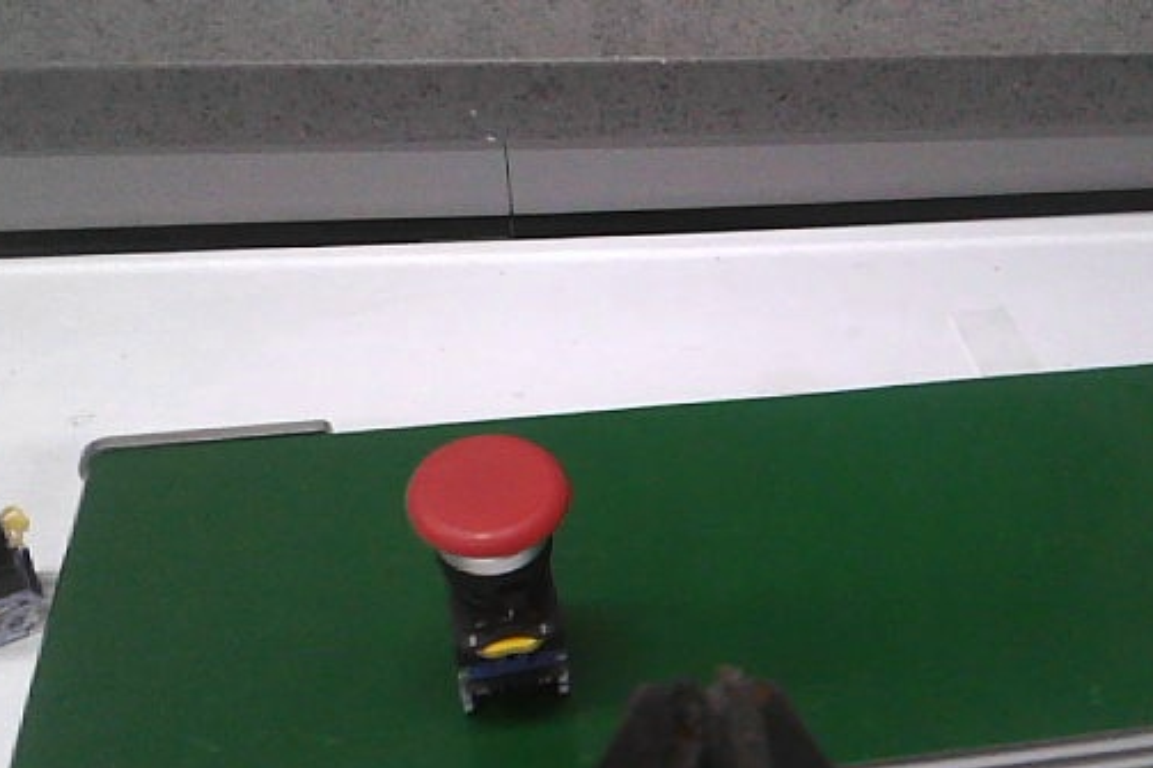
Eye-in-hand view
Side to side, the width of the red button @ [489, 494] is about 4 centimetres.
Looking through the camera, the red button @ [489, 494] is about 27 centimetres away.
